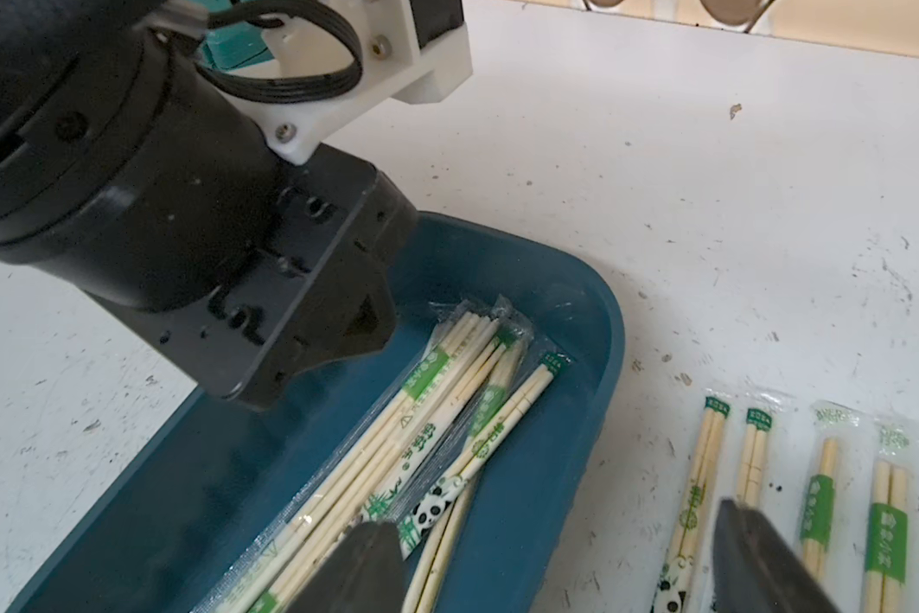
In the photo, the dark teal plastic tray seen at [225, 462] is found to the left of the gripper.
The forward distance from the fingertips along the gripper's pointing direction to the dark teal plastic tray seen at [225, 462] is 13.1 cm.
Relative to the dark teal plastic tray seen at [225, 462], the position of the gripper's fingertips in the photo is lower.
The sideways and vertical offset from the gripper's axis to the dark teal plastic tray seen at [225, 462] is 15.1 cm to the left and 12.5 cm down.
